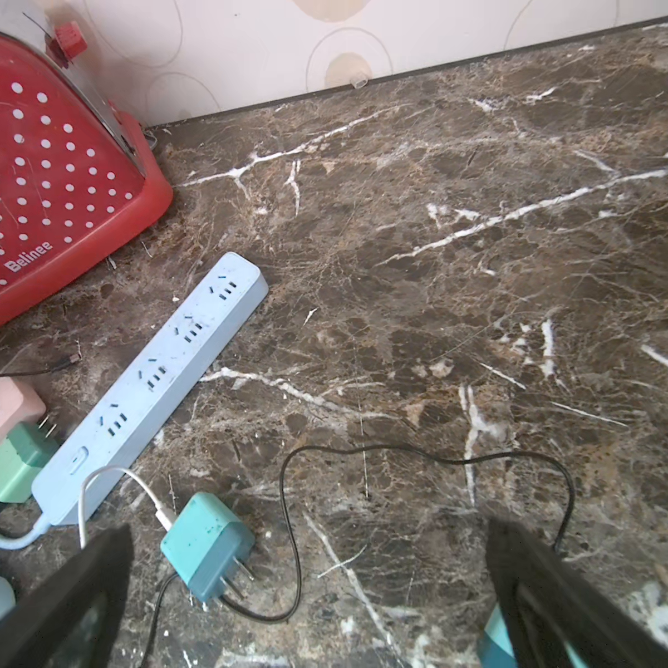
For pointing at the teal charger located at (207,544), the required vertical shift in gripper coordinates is down.
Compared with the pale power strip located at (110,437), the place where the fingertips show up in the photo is lower.
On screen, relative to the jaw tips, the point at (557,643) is lower.
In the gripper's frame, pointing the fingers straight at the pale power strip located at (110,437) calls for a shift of 152 mm left and 103 mm down.
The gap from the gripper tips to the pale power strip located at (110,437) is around 239 mm.
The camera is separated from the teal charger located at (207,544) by 232 mm.
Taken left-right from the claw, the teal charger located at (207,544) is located 65 mm left.
